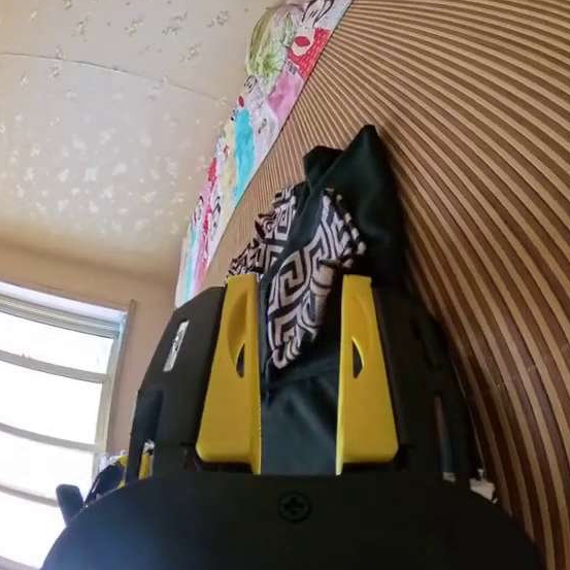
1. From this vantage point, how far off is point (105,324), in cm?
165.3 cm from the camera.
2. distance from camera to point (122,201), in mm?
Roughly 1331 mm from the viewpoint.
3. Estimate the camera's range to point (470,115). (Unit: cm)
Point (470,115) sits about 13.3 cm away.
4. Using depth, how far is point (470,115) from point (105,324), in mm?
The distance is about 2006 mm.
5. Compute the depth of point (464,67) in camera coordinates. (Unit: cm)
Close to 13.6 cm.
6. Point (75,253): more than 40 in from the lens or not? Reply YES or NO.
YES
